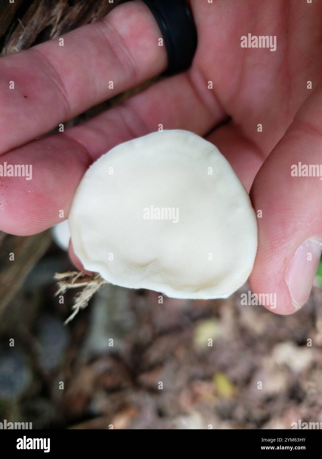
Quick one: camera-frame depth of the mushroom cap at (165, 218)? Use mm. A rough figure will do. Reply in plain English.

As far as I can tell, the mushroom cap at (165, 218) is 133 mm from the camera.

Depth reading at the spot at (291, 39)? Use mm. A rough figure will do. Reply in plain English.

From the lens, the spot at (291, 39) is about 163 mm away.

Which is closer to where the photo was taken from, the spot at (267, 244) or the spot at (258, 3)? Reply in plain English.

The nearer to the camera, of the spot at (267, 244) and the spot at (258, 3), is the spot at (267, 244).

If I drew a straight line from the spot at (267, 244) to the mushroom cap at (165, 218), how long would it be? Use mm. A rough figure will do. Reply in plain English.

The vector from the spot at (267, 244) to the mushroom cap at (165, 218) has a length of 24 mm.

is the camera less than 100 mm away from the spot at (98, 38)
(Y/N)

N

